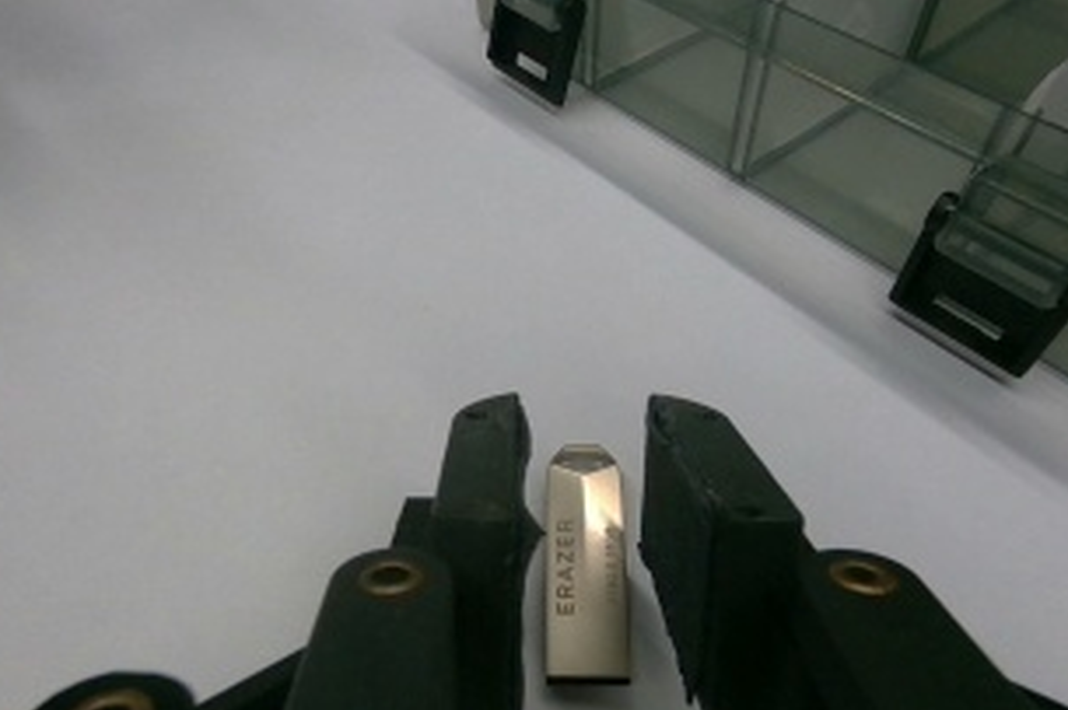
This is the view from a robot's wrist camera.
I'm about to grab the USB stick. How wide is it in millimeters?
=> 11 mm
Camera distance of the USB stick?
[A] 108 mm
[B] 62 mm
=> [A] 108 mm
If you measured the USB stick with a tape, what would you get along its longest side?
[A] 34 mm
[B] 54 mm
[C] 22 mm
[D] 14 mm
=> [A] 34 mm
